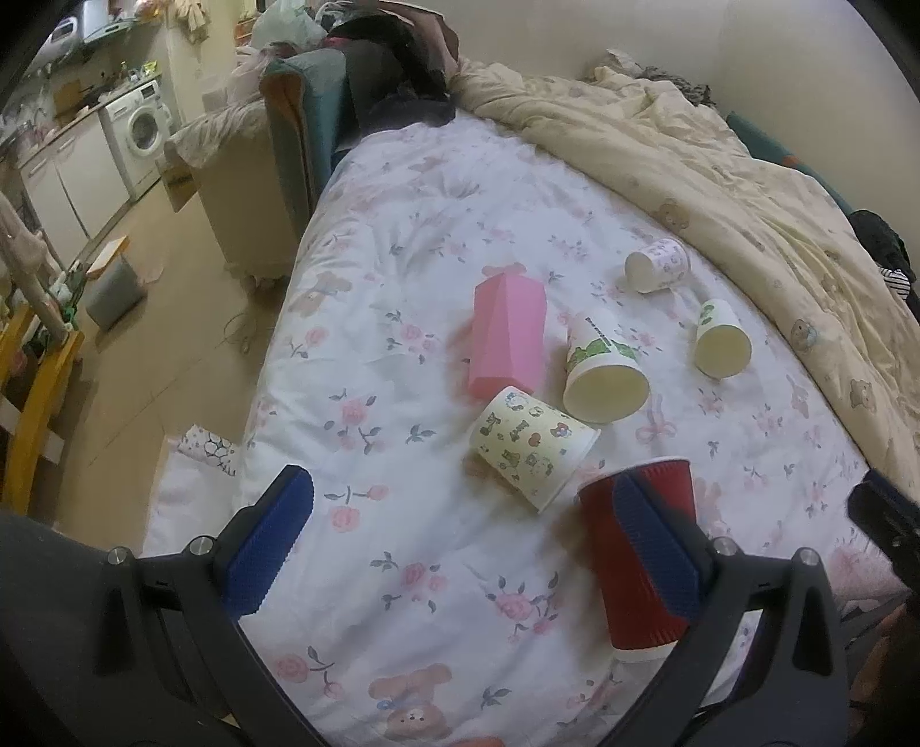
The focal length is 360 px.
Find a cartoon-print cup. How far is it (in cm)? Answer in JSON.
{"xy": [532, 442], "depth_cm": 21.3}
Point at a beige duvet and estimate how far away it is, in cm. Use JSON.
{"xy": [682, 157], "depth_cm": 61.1}
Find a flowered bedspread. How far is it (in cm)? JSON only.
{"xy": [426, 608], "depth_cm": 18.8}
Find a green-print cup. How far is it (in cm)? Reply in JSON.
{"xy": [723, 346], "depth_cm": 30.8}
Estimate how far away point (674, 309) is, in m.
0.393
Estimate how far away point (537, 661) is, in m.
0.168
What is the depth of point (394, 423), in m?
0.268
